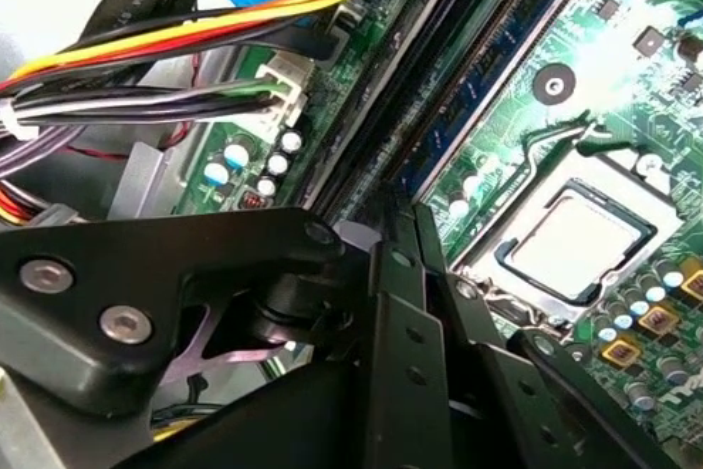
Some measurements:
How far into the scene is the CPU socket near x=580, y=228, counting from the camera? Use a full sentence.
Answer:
The estimated depth of the CPU socket near x=580, y=228 from the camera is 17.8 cm.
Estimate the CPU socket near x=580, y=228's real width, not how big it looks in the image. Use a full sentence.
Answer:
The CPU socket near x=580, y=228 is roughly 5.6 cm across.
